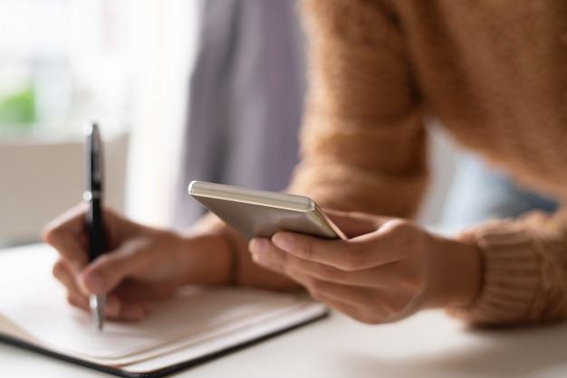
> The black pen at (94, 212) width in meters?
0.009 m
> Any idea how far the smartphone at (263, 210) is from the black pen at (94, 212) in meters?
0.165 m
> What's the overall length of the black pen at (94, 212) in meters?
0.132 m
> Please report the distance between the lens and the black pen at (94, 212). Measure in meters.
0.725 m
